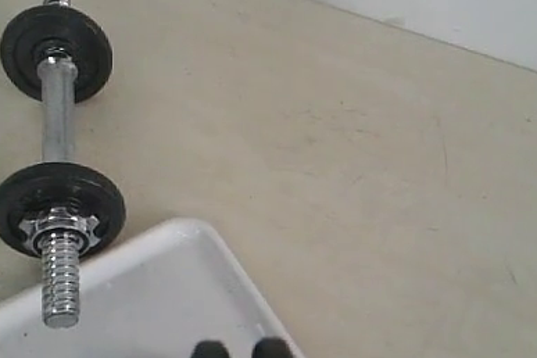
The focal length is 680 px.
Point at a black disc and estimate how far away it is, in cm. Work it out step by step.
Location: (40, 31)
Edge pixels: (0, 49), (112, 57)
Size in the image = sqrt((112 - 0)**2 + (57 - 49)**2) = 112 px
Actual size ~ 9.1 cm
Distance = focal length * actual size / size in the image = 680 * 9.1 / 112 = 55.2 cm
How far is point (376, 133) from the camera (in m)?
0.592
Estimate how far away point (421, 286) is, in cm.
50.1
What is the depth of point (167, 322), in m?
0.492
